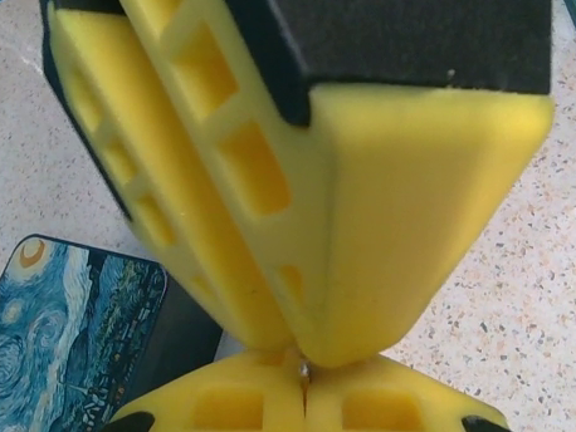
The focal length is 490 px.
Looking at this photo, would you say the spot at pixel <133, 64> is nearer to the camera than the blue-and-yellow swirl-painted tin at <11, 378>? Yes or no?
Yes.
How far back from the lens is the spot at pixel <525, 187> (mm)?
287
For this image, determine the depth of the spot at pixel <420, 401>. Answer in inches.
2.7
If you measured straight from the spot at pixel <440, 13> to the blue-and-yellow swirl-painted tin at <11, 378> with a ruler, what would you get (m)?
0.315
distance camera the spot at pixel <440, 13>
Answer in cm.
4.4
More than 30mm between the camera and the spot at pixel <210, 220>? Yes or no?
Yes.
